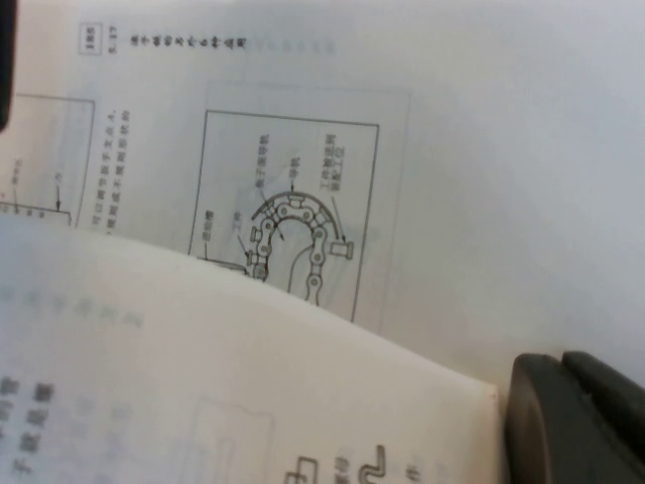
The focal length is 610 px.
Prompt: I'm checking: the surface at <591, 397> further than 8.7 inches from the camera?
Response: No.

Prompt: Which is the far one, the surface at <617, 404> or the surface at <455, 171>?
Response: The surface at <455, 171>.

Prompt: How far back from the lens is the surface at <597, 372>? Roughly is fine. Say it as you would aloud.
Response: Four inches.

Prompt: need distance the surface at <287, 87> to the surface at <478, 122>
Roughly is fine. Say it as you would aloud.
Response: Two inches.

Prompt: Which is nearest the camera out of the surface at <573, 288> and the surface at <287, 87>?
Response: The surface at <573, 288>.

Prompt: What's the camera's distance to the surface at <478, 122>? Roughly is fine. Say it as you would aloud.
Response: Five inches.

Prompt: The surface at <617, 404> to the surface at <573, 288>, how far? Roughly is fine. Say it as you would aloud.
Response: One inch.

Prompt: Work out how far the surface at <455, 171> is from the surface at <591, 397>. Roughly is fine. Say it as you would aloud.
Response: Two inches.

